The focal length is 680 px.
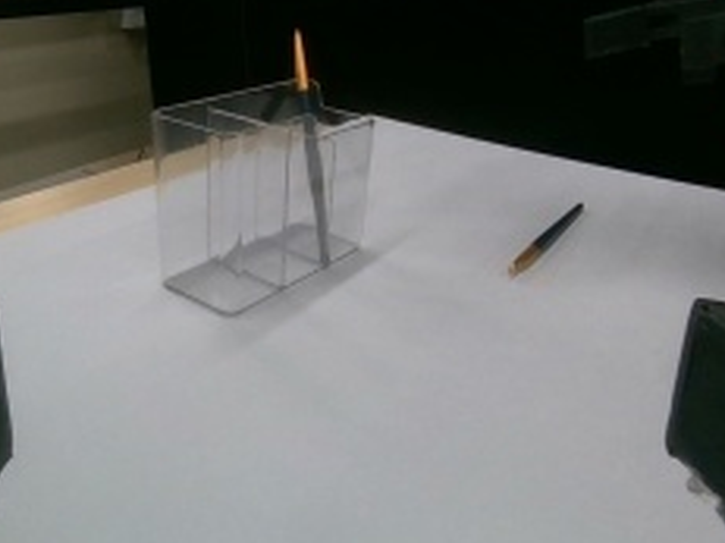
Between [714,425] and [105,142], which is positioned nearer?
[714,425]

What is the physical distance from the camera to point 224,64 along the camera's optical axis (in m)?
1.538

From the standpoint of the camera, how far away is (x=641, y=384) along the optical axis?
34.0 centimetres

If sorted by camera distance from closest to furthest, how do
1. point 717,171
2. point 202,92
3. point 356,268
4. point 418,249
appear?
1. point 356,268
2. point 418,249
3. point 717,171
4. point 202,92

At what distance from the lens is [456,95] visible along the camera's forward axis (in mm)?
1234

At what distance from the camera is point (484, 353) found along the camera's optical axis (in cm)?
35.0

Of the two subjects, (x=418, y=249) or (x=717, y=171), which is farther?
(x=717, y=171)

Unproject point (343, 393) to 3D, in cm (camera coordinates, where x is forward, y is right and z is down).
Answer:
(30.6, -0.9, 5.5)

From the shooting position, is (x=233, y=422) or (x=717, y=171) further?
(x=717, y=171)

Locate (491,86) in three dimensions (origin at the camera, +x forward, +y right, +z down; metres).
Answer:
(1.183, 0.211, -0.311)

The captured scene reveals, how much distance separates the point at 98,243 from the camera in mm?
417

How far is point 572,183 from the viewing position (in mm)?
604

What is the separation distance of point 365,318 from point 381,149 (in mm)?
315

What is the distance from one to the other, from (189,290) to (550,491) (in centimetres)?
20.9

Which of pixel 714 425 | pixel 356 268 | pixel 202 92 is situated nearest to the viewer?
pixel 714 425

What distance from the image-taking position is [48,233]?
0.422m

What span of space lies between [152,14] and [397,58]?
0.510 meters

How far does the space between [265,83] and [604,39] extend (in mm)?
1226

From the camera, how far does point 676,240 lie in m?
0.510

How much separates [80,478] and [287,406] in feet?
0.300

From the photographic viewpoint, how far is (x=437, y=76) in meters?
1.249

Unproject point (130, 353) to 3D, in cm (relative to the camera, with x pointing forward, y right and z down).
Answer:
(31.5, -11.2, 3.9)

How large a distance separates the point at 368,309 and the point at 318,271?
48 millimetres
